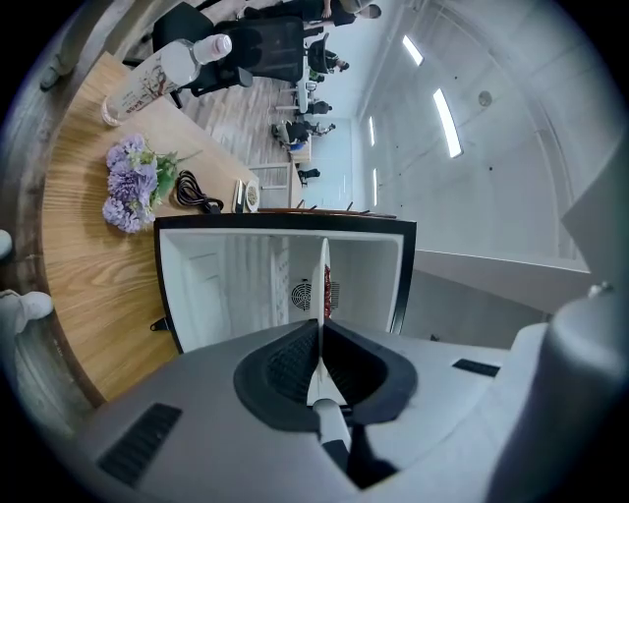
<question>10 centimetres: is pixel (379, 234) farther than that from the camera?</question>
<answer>yes</answer>
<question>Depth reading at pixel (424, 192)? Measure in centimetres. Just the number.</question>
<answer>281.3</answer>
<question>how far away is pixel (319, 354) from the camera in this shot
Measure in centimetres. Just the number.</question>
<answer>9.9</answer>
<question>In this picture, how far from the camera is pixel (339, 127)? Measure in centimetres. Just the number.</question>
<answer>435.8</answer>
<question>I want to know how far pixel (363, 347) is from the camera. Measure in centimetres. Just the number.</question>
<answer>6.6</answer>
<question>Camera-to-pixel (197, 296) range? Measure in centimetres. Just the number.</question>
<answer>28.8</answer>
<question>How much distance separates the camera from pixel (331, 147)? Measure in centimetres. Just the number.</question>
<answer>441.9</answer>
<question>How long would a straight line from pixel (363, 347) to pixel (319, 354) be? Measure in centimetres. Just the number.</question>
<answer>4.9</answer>
